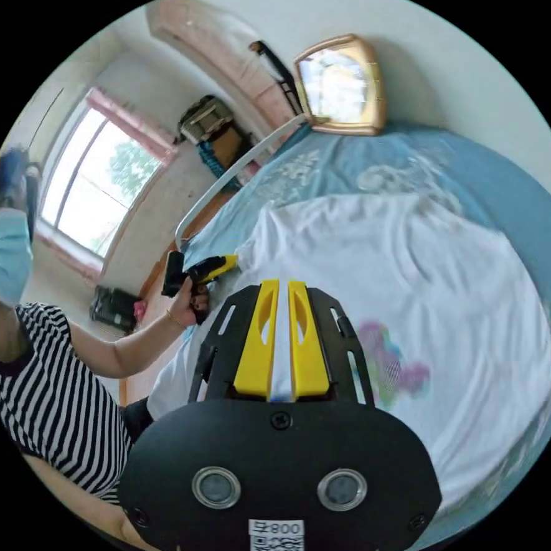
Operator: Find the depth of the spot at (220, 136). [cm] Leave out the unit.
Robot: 187.4
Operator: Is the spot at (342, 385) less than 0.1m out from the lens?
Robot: Yes.
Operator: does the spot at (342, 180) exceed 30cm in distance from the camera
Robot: Yes.
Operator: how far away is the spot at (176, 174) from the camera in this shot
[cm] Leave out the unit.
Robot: 256.2
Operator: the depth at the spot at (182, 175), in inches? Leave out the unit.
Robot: 103.3
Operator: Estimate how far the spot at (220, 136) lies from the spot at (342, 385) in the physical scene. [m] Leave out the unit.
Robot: 2.758
